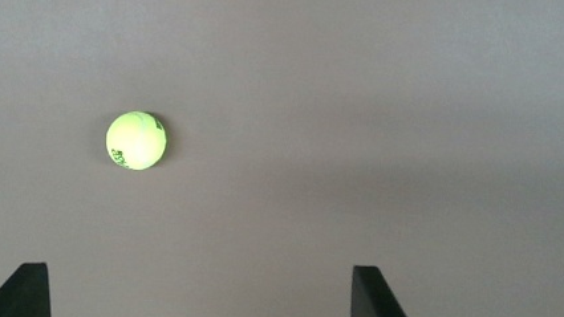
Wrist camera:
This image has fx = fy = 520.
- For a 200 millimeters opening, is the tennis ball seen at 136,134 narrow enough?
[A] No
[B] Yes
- B
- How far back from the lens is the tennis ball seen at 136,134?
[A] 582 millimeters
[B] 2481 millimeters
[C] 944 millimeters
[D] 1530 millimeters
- A
